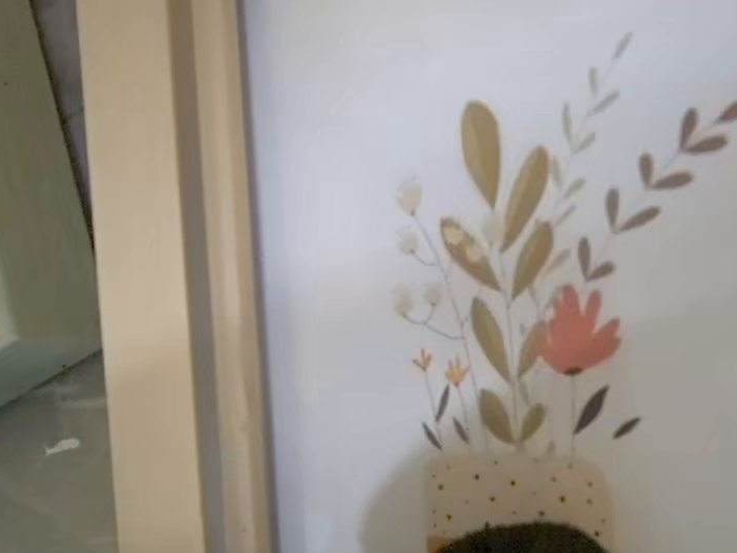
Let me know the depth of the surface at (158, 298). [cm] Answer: 13.0 centimeters from the camera.
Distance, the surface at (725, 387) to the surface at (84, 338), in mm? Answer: Estimated: 126 millimeters.
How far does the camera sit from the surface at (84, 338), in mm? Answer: About 156 millimeters from the camera.
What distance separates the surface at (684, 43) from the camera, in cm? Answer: 9.4 centimeters, roughly.
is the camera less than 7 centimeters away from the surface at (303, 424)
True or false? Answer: false
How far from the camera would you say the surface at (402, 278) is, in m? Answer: That's 0.116 meters.
